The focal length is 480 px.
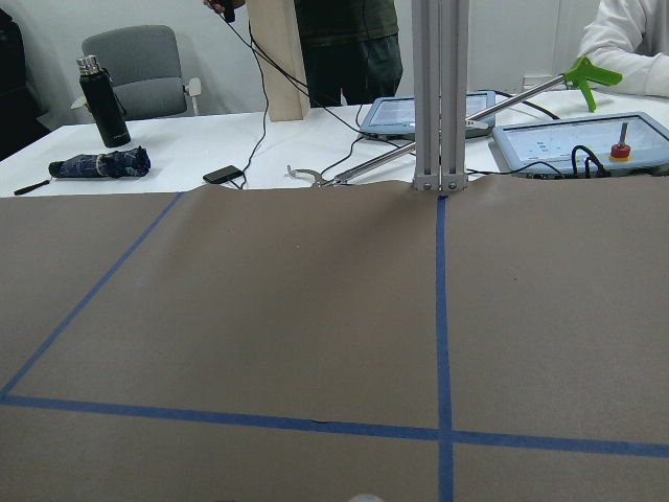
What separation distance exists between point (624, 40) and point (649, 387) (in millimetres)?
1098

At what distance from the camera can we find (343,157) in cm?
105.1

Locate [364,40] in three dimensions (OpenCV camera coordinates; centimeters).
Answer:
(8.9, -63.1, 145.6)

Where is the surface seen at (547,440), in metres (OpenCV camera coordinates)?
(0.151, 0.136, 0.341)

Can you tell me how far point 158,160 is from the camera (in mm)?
1178

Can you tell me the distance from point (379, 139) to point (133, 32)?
72.35 inches

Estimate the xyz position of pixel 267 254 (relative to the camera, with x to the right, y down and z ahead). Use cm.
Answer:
(-8.2, 0.7, 58.5)

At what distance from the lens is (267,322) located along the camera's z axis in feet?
1.585

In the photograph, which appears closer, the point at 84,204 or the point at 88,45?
the point at 84,204

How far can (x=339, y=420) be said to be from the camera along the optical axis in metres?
0.377

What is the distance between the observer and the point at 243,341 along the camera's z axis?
46.5cm

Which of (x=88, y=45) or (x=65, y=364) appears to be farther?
(x=88, y=45)

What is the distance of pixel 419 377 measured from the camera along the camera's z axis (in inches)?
15.87

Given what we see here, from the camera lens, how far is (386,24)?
1.464 m

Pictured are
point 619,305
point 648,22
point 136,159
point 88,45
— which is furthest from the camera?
point 88,45

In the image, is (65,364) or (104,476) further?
(65,364)

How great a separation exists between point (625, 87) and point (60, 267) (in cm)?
120.4

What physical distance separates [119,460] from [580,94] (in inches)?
48.87

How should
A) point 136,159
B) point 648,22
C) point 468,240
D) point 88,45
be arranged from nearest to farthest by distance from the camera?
point 468,240
point 136,159
point 648,22
point 88,45

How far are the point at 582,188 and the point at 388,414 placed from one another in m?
0.420

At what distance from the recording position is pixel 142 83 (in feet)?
7.956

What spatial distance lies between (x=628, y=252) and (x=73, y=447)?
55.3 cm

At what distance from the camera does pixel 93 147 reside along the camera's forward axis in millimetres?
1313
